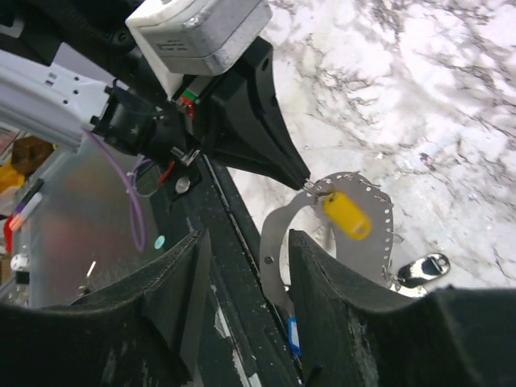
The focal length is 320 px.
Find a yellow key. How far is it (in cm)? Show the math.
Location: (341, 209)
Endpoints: (337, 225), (357, 205)
Apparent size = sqrt((357 - 337)^2 + (225 - 205)^2) = 28 px
Physical size ≈ 2.3 cm
Distance = focal length * physical size / apparent size = 320 * 2.3 / 28 = 26.3 cm
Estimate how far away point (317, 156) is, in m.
0.405
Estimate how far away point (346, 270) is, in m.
0.092
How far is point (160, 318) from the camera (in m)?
0.077
